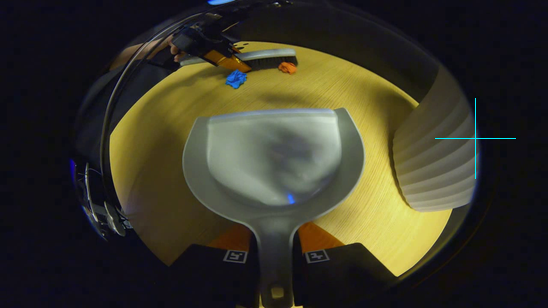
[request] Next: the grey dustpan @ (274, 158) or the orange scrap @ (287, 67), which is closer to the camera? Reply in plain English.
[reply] It looks like the grey dustpan is nearer.
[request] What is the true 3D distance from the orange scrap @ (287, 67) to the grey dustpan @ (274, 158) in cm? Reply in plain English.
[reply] 21.5 centimetres or so.
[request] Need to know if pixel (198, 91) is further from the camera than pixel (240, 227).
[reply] Yep.
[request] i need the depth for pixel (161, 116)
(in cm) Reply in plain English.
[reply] Close to 21.4 centimetres.
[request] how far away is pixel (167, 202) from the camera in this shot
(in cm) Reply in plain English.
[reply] That's 14.1 centimetres.
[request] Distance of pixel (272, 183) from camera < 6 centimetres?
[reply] Nope.
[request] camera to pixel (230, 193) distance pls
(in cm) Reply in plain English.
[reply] Depth: 14.5 centimetres.
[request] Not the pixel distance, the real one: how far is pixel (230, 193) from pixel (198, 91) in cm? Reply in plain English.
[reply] Roughly 25.3 centimetres in a straight line.
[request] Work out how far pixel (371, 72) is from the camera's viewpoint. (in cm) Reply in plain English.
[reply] Looks like 23.1 centimetres.
